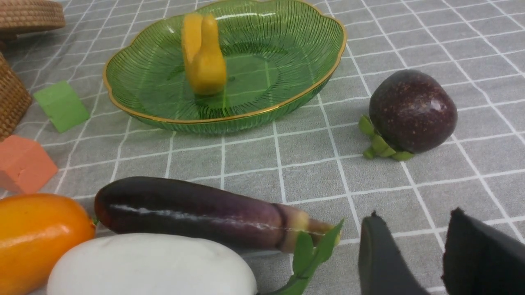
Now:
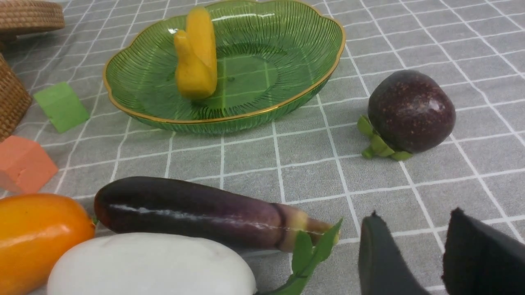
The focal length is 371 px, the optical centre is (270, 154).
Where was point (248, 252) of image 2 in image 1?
[248, 253]
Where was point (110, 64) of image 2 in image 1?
[111, 64]
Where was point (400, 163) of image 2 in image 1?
[401, 163]
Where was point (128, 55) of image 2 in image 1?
[128, 54]
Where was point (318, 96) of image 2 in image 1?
[319, 95]
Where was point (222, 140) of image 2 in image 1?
[223, 140]
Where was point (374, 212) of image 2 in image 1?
[374, 212]
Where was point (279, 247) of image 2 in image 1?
[280, 247]
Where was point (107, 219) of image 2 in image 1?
[107, 219]
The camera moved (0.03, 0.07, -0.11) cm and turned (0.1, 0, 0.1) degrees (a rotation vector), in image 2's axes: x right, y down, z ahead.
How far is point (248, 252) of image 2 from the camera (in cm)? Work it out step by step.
Same point in image 1: (248, 253)
Lens distortion: small
With the camera's turn undone = (248, 253) rotated by (-0.1, 0, -0.1) degrees = (248, 254)
Parallax in y = 254 − 252 = 2 px, too small to triangulate
Depth by eye ≈ 25.1 cm
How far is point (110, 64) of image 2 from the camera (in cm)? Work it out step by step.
Same point in image 1: (111, 64)
Lens distortion: small
With the camera's turn undone = (111, 64) rotated by (-0.1, 0, -0.1) degrees = (111, 65)
Parallax in x = 111 − 110 = 1 px, too small to triangulate
Depth by eye ≈ 38.8 cm
